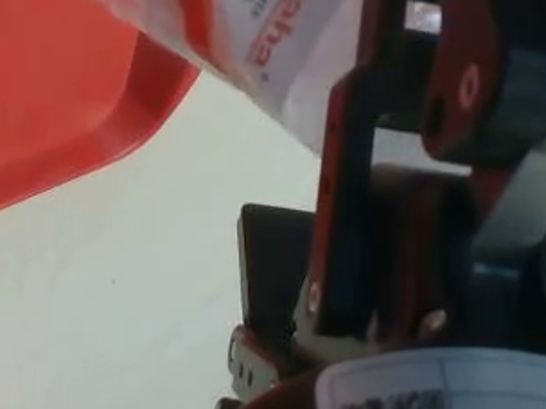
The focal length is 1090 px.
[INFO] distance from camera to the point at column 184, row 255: 61.9 cm.
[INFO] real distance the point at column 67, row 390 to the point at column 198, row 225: 11.7 cm.
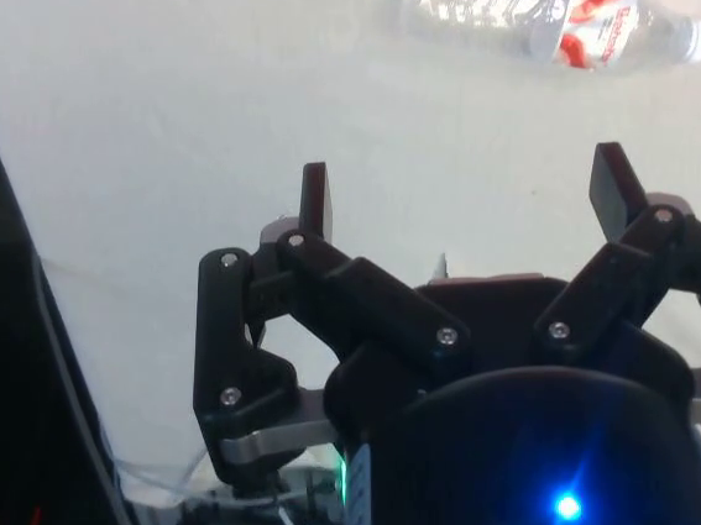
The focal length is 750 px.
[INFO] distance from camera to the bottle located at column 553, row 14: 51.5 cm.
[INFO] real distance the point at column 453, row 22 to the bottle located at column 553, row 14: 8.6 cm.
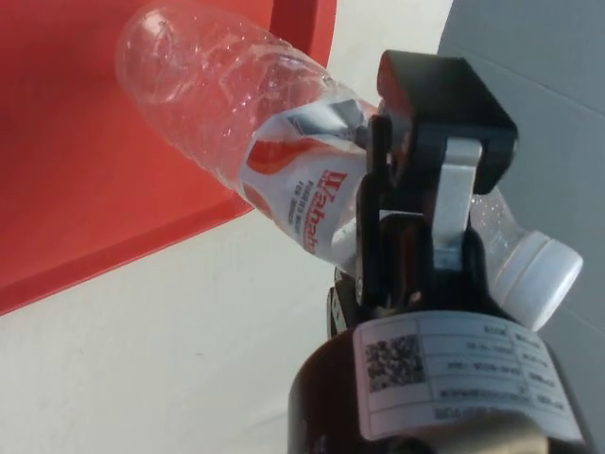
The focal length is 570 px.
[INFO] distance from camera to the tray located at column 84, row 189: 34.3 cm.
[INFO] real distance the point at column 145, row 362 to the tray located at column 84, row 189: 20.3 cm.
